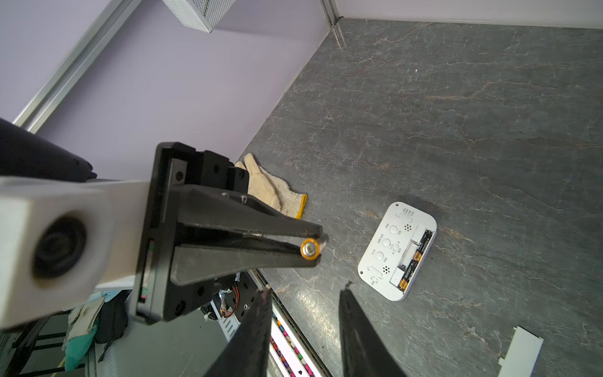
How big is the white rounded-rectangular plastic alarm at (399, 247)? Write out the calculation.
Actual size ≈ 13.6 cm
Edges: (377, 291), (419, 209)
Size in the image = √((419 − 377)² + (291 − 209)²) = 92 px
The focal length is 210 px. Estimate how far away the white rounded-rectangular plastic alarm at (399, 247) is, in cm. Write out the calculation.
Depth = focal length × actual size / size in the image = 210 × 13.6 / 92 = 31.0 cm
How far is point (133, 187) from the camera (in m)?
0.115
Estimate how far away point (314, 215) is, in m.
0.471
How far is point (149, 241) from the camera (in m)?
0.118
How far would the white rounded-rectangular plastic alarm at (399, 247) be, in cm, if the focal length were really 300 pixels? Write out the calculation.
Depth = focal length × actual size / size in the image = 300 × 13.6 / 92 = 44.3 cm
